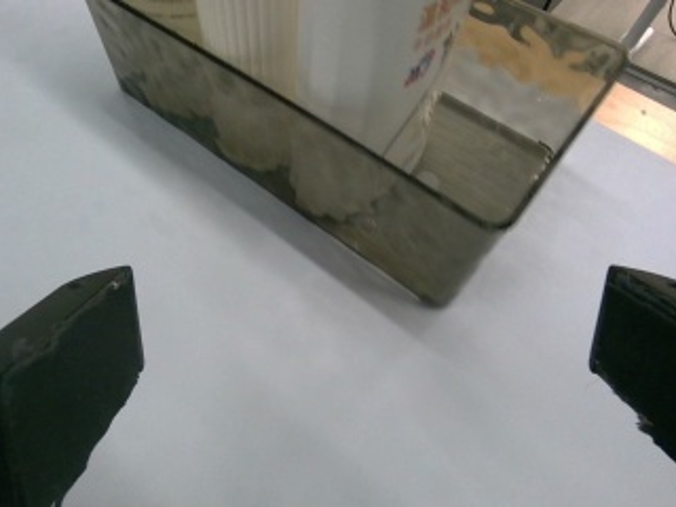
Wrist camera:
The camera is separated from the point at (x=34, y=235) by 9.5 inches.
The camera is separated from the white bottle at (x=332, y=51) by 6.9 inches.
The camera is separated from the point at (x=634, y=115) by 14.3 inches.
